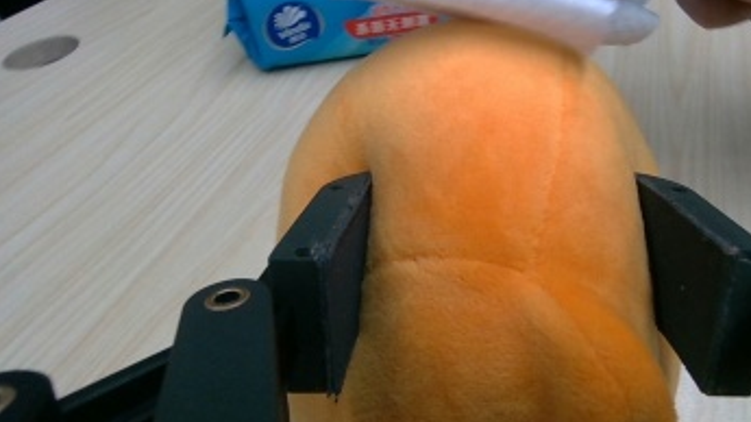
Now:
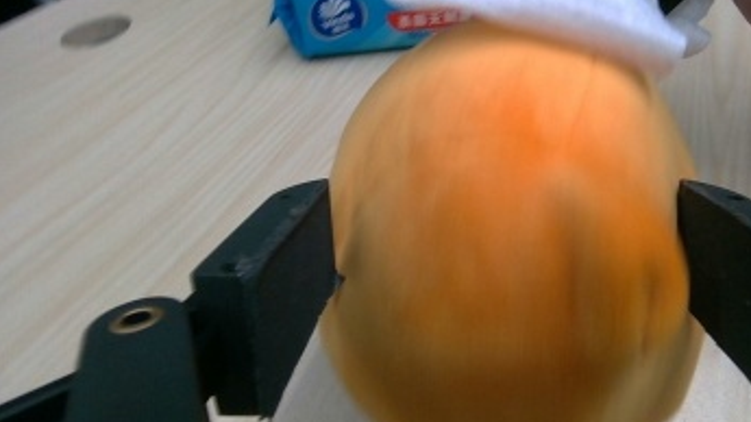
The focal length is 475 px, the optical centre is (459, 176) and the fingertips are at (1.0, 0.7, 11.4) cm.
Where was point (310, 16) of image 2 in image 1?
[265, 27]
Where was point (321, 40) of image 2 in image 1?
[277, 50]
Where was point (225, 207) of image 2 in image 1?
[183, 224]
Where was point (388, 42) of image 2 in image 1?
[347, 50]
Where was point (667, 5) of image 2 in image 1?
out of view
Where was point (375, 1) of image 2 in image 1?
[330, 9]
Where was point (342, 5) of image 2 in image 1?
[298, 15]
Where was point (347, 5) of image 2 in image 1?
[302, 15]
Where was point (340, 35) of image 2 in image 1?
[297, 45]
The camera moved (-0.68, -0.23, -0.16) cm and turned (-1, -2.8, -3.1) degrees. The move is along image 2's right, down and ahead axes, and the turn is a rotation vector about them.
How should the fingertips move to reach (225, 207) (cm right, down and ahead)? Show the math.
Same point in image 1: (183, 224)
Lens distortion: small, but there's too little parallax to triangulate reliably
Estimated depth: about 23.3 cm
Right of the camera = (x - centre x) * depth / focal length = (225 - 459) * 23.3 / 475 = -11.5 cm
Down from the camera = (y - centre y) * depth / focal length = (207 - 176) * 23.3 / 475 = 1.5 cm
Offset = (right, down, depth) - fingertips = (-11.5, 1.5, 23.3) - (1.0, 0.7, 11.4) = (-12.5, 0.8, 11.9) cm
Would closing now pinch that exact spot? no
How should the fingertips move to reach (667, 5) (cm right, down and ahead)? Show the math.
Same point in image 1: out of view, so can't triangulate
Estimated depth: about 12.0 cm
Right of the camera = (x - centre x) * depth / focal length = (667 - 459) * 12.0 / 475 = 5.3 cm
Down from the camera = (y - centre y) * depth / focal length = (5 - 176) * 12.0 / 475 = -4.3 cm
Offset = (right, down, depth) - fingertips = (5.3, -4.3, 12.0) - (1.0, 0.7, 11.4) = (4.3, -5.0, 0.6) cm
Would closing now pinch that exact spot? no
